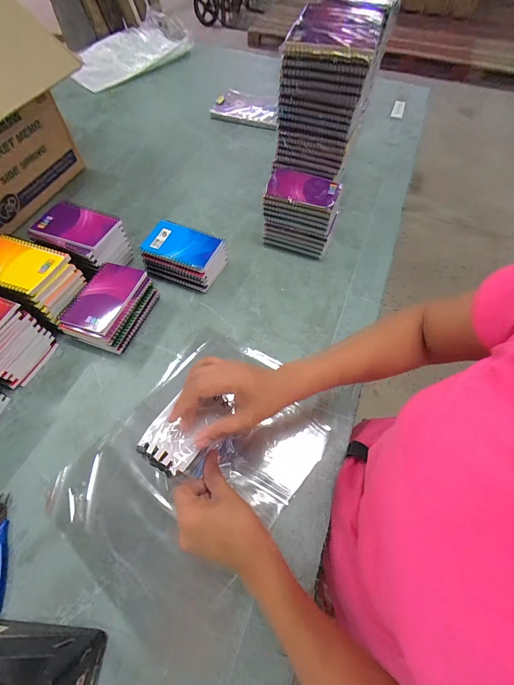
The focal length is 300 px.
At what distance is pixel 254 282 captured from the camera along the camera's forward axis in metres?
0.578

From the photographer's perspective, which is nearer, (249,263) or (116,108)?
(249,263)

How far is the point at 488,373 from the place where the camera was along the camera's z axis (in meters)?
0.216

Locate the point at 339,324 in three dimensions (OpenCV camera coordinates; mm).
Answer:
(149, -32, 538)

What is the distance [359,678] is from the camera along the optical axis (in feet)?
0.745

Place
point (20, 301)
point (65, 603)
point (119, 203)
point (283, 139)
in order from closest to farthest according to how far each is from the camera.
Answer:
point (65, 603)
point (20, 301)
point (283, 139)
point (119, 203)

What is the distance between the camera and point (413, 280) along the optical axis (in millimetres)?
1771

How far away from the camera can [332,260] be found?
0.617 meters

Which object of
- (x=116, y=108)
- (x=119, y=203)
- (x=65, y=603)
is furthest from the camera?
(x=116, y=108)

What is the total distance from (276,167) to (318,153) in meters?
0.087

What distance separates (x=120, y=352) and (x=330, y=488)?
385 mm

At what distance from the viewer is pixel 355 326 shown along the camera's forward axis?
53.7 centimetres

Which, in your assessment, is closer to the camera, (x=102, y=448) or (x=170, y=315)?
(x=102, y=448)

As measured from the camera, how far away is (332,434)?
44.3 centimetres

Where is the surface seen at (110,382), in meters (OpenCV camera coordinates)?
(-0.232, 0.063, 0.470)

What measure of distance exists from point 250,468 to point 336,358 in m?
0.211

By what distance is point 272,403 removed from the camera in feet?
0.960

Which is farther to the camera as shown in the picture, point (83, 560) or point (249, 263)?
point (249, 263)

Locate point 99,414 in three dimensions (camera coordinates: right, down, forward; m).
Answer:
(-0.236, 0.108, 0.446)

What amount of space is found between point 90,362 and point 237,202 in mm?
483

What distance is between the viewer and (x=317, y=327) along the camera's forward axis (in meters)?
0.533

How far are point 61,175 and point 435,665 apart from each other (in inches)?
39.01

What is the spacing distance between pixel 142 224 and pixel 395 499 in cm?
70.8
